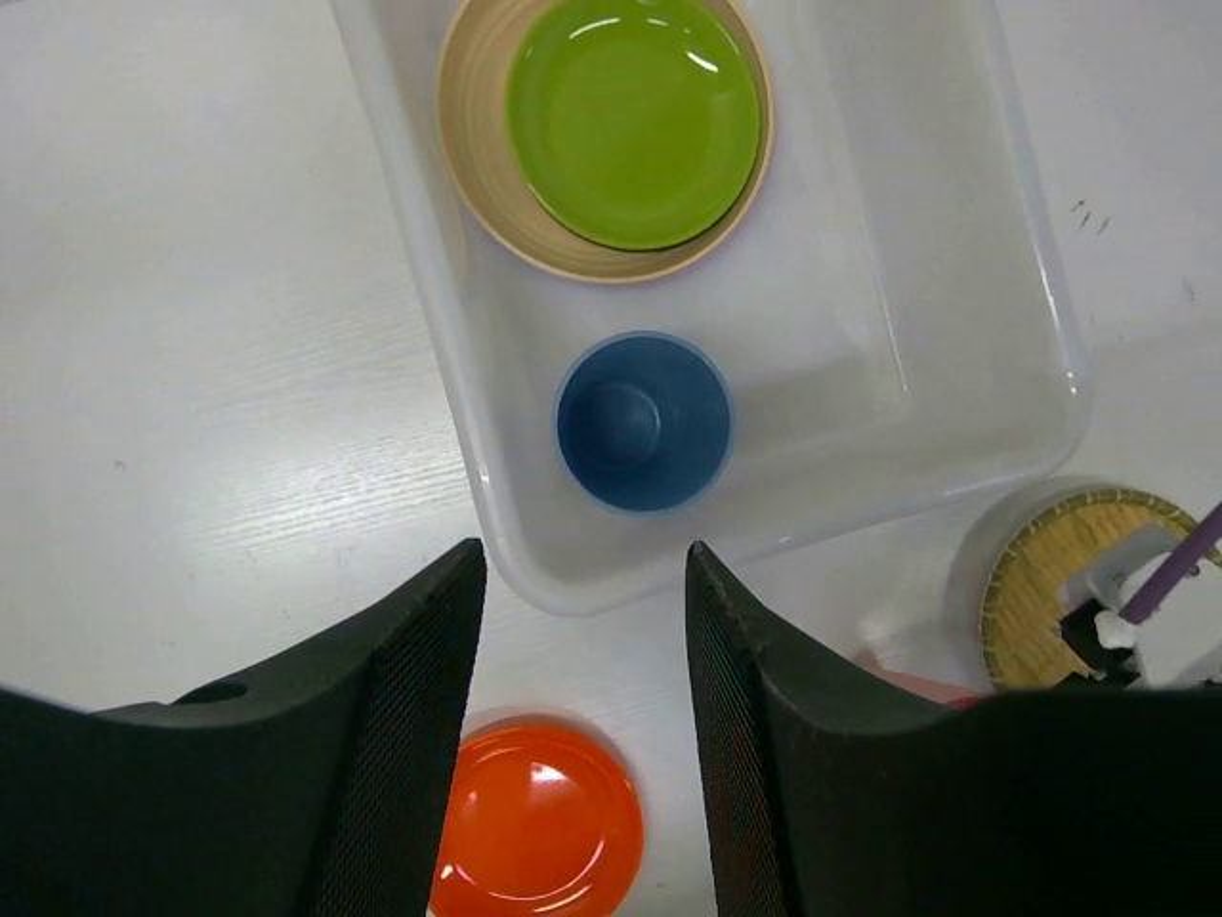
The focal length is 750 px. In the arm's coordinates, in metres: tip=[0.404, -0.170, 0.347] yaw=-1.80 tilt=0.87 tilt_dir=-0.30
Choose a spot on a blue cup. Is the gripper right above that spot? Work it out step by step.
Blue cup: at (642, 405)
Spot straight below the gripper: (561, 487)
Gap right in the image ≈ 0.052 m
Gap up in the image ≈ 0.049 m
Image right, in the arm's axes = (cos(yaw), sin(yaw)) = (cos(-1.80), sin(-1.80)) = (-0.227, -0.974)
Image up, in the arm's axes = (-sin(yaw), cos(yaw)) = (0.974, -0.227)
Move = gap right × image right + gap up × image up = 0.052 × (-0.227, -0.974) + 0.049 × (0.974, -0.227) = (0.036, -0.062) m
Target = tip + move = (0.404, -0.170) + (0.036, -0.062) = (0.440, -0.232) m
Length of the move = √(0.036² + (-0.062)²) = 0.072 m
Lined up (within 0.02 m)? 0.072 ≥ 0.02, so no
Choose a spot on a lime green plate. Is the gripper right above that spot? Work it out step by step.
Lime green plate: at (634, 100)
Spot straight below the gripper: (561, 487)
Gap right in the image ≈ 0.042 m
Gap up in the image ≈ 0.229 m
Image right, in the arm's axes = (cos(yaw), sin(yaw)) = (cos(-1.80), sin(-1.80)) = (-0.227, -0.974)
Image up, in the arm's axes = (-sin(yaw), cos(yaw)) = (0.974, -0.227)
Move = gap right × image right + gap up × image up = 0.042 × (-0.227, -0.974) + 0.229 × (0.974, -0.227) = (0.214, -0.093) m
Target = tip + move = (0.404, -0.170) + (0.214, -0.093) = (0.618, -0.263) m
Length of the move = √(0.214² + (-0.093)²) = 0.233 m
Lined up (within 0.02 m)? 0.233 ≥ 0.02, so no
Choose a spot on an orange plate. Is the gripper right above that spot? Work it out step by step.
Orange plate: at (545, 835)
Spot straight below the gripper: (561, 487)
Gap right in the image ≈ -0.008 m
Gap up in the image ≈ -0.233 m
Image right, in the arm's axes = (cos(yaw), sin(yaw)) = (cos(-1.80), sin(-1.80)) = (-0.227, -0.974)
Image up, in the arm's axes = (-sin(yaw), cos(yaw)) = (0.974, -0.227)
Move = gap right × image right + gap up × image up = -0.008 × (-0.227, -0.974) + (-0.233) × (0.974, -0.227) = (-0.225, 0.061) m
Target = tip + move = (0.404, -0.170) + (-0.225, 0.061) = (0.179, -0.109) m
Length of the move = √((-0.225)² + 0.061²) = 0.233 m
Lined up (within 0.02 m)? 0.233 ≥ 0.02, so no
